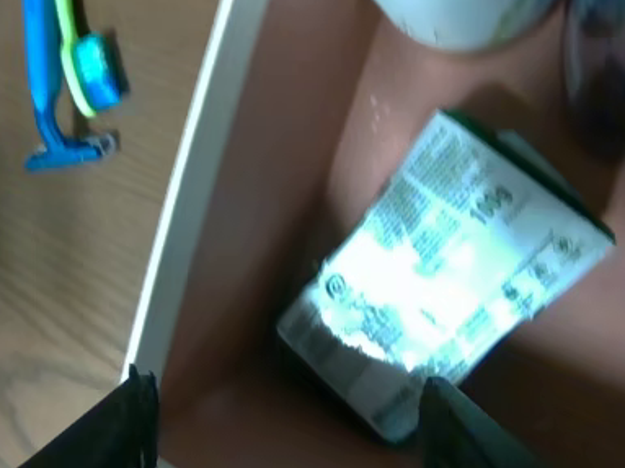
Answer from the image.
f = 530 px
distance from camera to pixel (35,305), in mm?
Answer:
approximately 240 mm
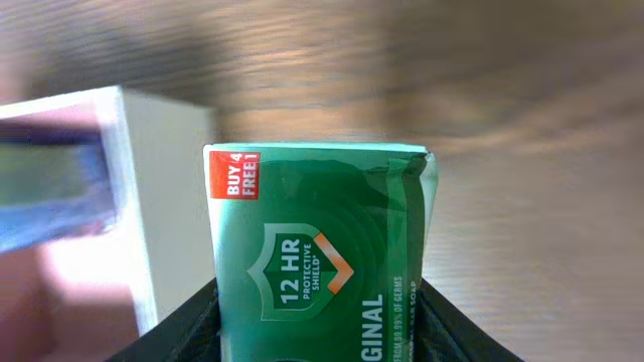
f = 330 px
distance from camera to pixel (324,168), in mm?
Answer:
approximately 72 mm
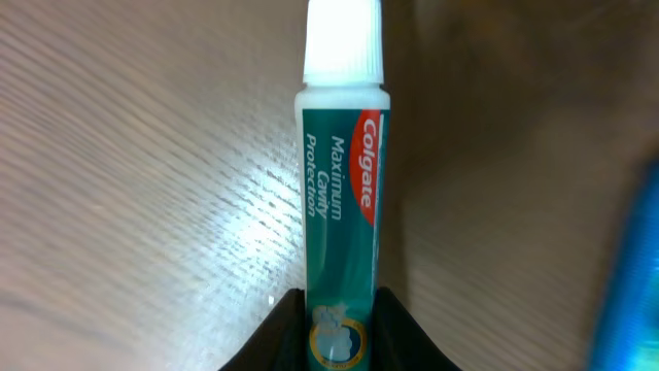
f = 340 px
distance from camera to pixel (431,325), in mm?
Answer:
approximately 133 mm
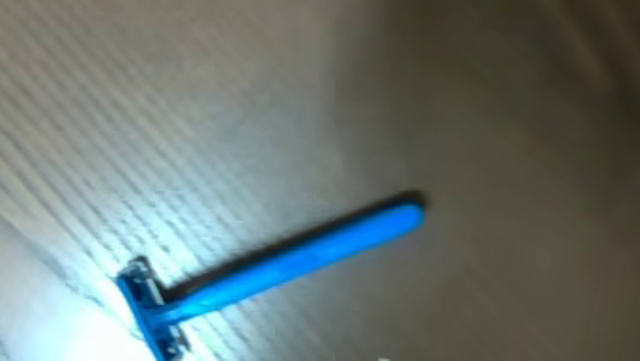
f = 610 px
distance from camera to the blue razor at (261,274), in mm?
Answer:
approximately 224 mm
